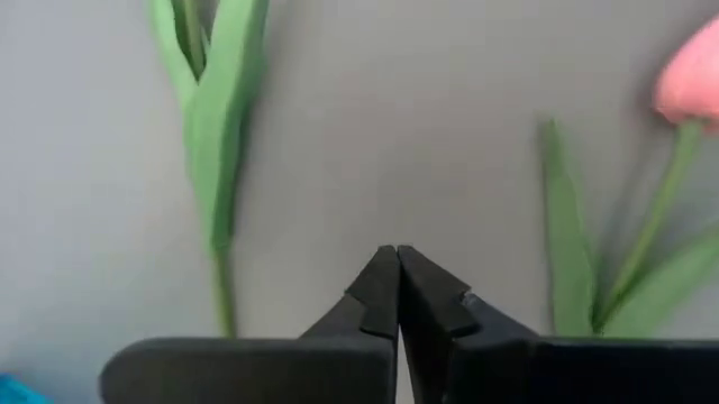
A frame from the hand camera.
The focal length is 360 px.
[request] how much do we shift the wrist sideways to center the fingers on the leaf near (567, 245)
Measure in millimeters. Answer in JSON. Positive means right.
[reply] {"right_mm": 66}
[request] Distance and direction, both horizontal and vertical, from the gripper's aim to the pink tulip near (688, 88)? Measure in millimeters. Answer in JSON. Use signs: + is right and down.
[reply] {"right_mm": 91, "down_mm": -52}
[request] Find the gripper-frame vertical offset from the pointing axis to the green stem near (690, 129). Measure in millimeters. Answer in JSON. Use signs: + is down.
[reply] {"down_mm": -38}
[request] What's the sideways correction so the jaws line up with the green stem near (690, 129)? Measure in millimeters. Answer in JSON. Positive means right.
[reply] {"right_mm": 101}
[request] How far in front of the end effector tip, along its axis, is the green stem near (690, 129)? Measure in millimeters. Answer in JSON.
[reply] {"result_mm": 28}
